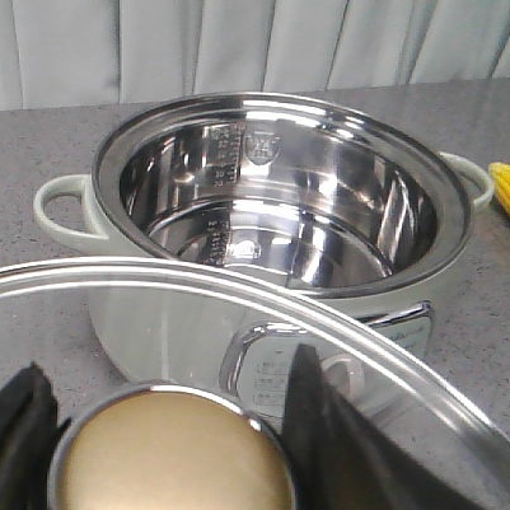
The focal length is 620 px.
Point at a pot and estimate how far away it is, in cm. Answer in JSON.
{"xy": [299, 193], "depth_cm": 49.3}
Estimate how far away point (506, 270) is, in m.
0.55
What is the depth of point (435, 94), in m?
0.85
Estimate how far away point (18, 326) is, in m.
0.44
